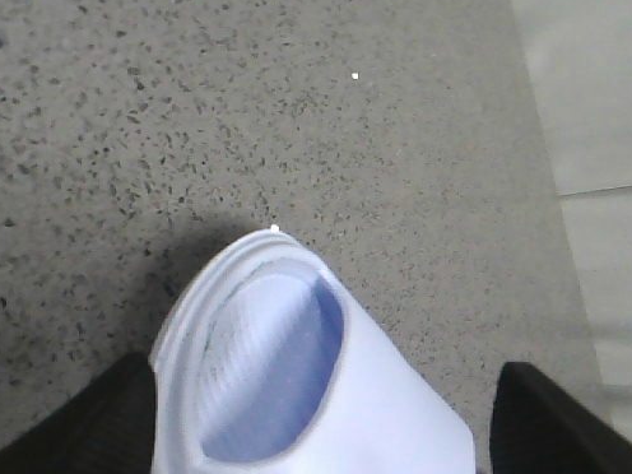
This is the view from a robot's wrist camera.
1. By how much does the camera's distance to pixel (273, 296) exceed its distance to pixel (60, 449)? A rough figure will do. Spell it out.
Thirteen centimetres
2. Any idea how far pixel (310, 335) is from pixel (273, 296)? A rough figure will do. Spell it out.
Three centimetres
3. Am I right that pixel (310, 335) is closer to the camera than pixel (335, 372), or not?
No
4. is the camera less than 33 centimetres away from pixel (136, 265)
Yes
